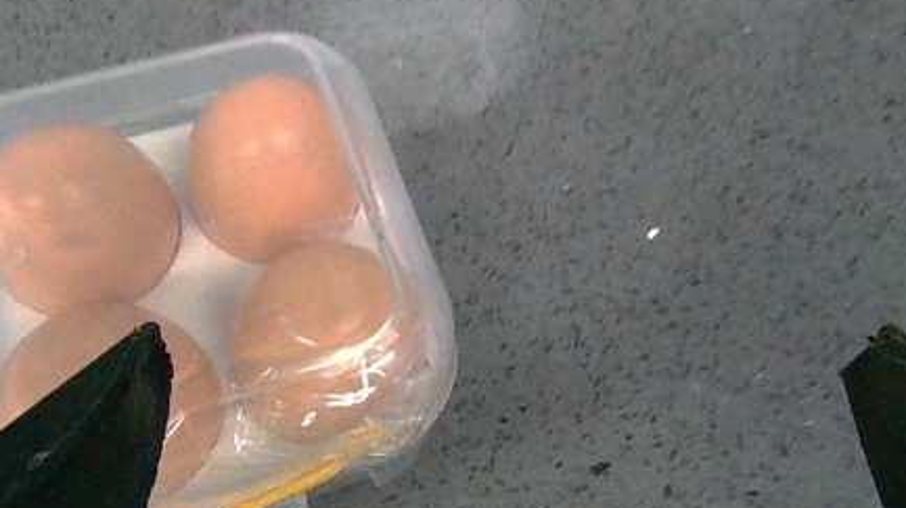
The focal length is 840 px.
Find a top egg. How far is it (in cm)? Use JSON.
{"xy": [270, 174], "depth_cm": 18.2}
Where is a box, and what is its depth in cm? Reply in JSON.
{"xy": [145, 90], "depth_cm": 19.0}
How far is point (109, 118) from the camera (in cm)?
18.7
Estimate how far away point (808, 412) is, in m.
0.220
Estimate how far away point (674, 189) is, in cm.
25.8
